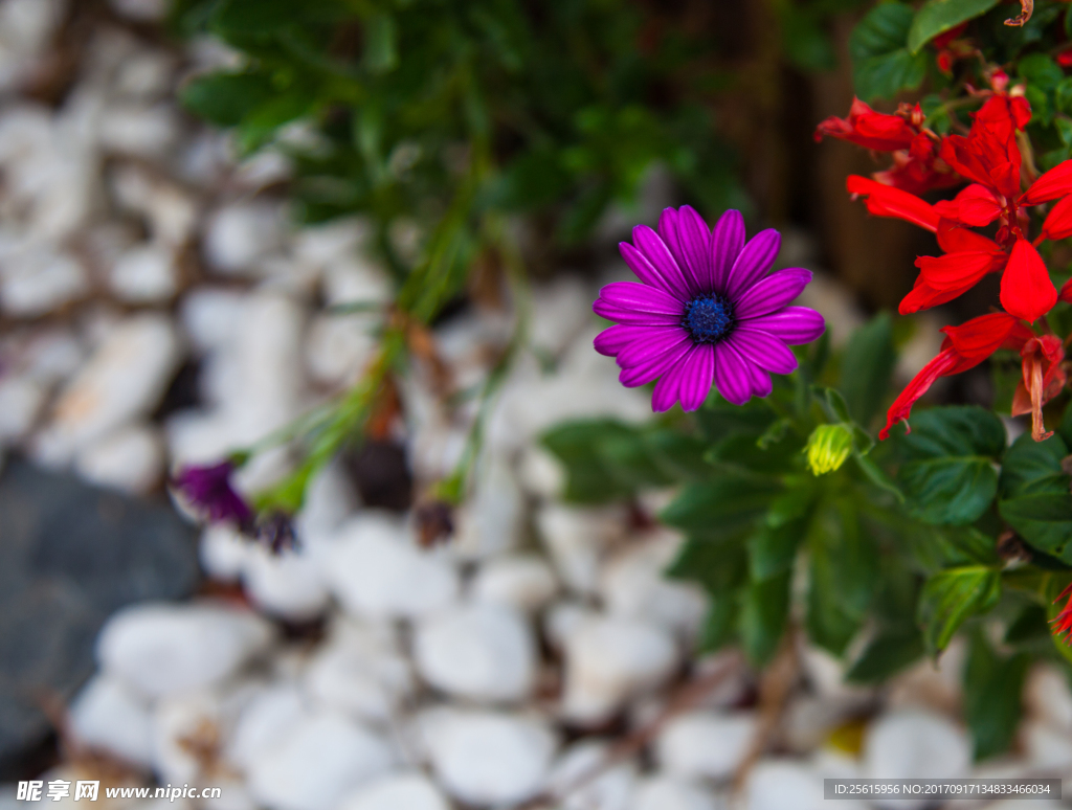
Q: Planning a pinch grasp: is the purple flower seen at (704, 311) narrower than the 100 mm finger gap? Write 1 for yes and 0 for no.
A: 1
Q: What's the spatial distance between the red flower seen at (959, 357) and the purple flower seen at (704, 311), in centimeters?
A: 6.0 cm.
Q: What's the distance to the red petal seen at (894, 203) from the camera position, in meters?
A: 0.275 m.
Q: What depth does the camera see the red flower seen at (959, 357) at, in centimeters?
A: 27.0 cm.
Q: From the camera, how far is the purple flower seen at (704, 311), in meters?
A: 0.282 m.
